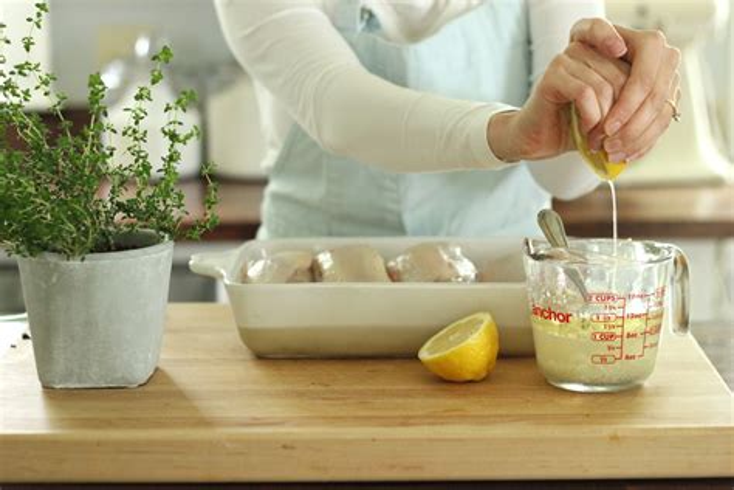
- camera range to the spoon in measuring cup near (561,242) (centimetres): 154
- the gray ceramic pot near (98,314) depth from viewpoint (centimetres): 148
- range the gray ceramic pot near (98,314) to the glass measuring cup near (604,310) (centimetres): 39
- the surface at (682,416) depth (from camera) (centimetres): 143
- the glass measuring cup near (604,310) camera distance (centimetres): 146
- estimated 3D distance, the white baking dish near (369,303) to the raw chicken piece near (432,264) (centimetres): 8
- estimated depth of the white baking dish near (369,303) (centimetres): 154
